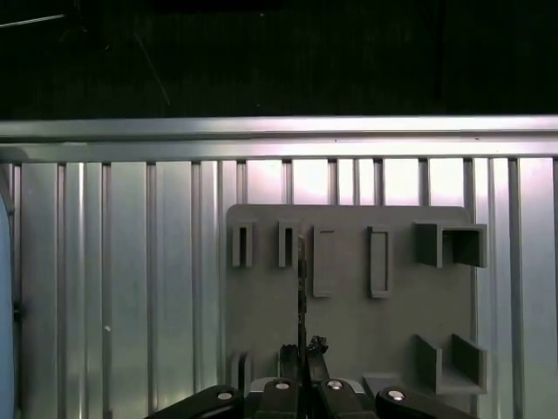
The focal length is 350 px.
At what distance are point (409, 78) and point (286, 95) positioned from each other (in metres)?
0.39

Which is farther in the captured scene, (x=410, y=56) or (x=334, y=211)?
(x=410, y=56)

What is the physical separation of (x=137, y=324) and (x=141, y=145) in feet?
0.51

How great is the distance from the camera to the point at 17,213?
11.63 inches

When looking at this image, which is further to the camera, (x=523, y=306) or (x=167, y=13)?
(x=167, y=13)

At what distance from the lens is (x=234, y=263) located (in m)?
0.27

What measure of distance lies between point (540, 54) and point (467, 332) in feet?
3.99

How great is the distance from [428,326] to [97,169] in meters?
0.31

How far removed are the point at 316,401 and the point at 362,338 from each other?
193 millimetres

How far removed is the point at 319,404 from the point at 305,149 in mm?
222

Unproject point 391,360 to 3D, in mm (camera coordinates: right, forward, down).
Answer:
(96, 289, 123)

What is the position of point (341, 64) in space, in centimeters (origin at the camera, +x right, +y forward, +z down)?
(20.0, 108.4, -47.2)

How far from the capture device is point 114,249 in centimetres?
29.6

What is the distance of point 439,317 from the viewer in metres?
0.29

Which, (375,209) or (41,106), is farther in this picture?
(41,106)

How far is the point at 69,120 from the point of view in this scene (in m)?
0.29

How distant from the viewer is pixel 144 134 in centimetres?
29.6

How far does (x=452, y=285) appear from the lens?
291 millimetres

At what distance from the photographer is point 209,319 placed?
0.29 meters

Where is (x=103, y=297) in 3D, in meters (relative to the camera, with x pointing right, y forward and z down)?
(-0.150, 0.296, 0.071)

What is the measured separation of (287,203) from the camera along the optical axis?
29.8cm
